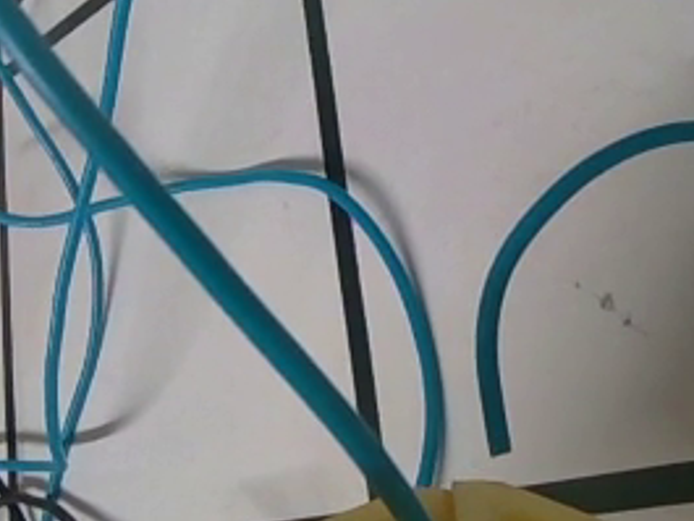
Q: How far does the camera sit from the spot at (x=409, y=289) (cm)?
A: 13.3 cm.
Q: Could you estimate how far the spot at (x=595, y=362) is from the camera (cm)?
A: 11.3 cm.
Q: I'd like the distance from the camera to the spot at (x=441, y=464). [cm]
A: 12.9 cm.
Q: Need depth of the spot at (x=27, y=179) from the camera. [cm]
A: 21.3 cm.
